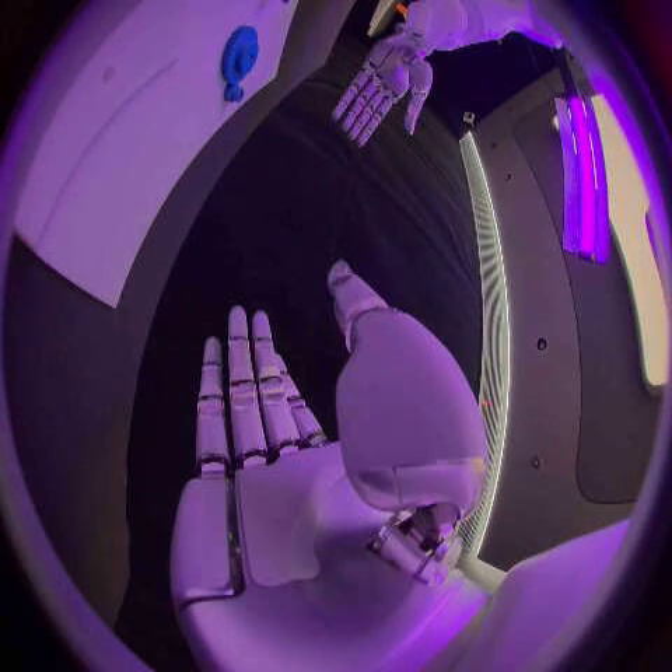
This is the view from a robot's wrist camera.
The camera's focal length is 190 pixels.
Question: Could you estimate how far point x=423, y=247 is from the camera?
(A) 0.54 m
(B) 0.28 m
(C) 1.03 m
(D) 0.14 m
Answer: (C) 1.03 m

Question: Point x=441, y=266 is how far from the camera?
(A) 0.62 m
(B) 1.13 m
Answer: (B) 1.13 m

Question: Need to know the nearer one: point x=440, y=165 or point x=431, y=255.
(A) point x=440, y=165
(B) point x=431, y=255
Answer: (B) point x=431, y=255

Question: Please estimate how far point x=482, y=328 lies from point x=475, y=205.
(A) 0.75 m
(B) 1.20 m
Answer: (B) 1.20 m

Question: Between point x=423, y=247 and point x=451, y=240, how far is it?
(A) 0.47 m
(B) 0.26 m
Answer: (A) 0.47 m

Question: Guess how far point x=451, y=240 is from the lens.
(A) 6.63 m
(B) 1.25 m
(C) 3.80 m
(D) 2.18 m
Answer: (B) 1.25 m

